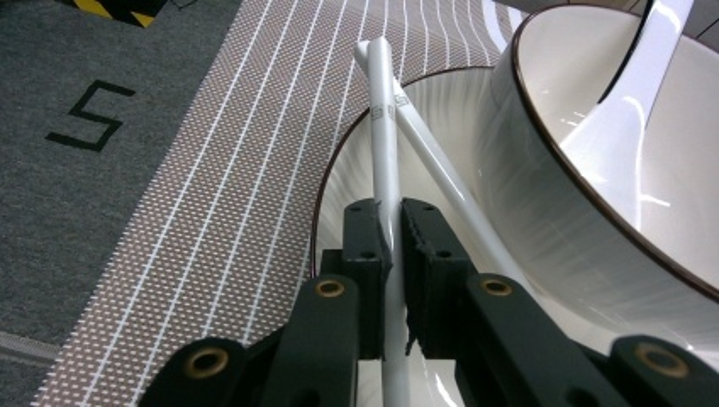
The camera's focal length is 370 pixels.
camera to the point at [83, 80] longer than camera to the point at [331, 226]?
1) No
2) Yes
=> 2) Yes
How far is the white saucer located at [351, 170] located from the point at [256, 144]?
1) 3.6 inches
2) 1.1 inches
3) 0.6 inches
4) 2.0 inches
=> 4) 2.0 inches
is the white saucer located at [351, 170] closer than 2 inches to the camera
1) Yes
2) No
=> 2) No
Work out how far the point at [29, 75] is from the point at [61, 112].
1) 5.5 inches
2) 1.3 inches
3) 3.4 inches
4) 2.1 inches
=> 1) 5.5 inches
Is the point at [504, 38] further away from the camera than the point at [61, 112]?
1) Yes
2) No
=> 2) No
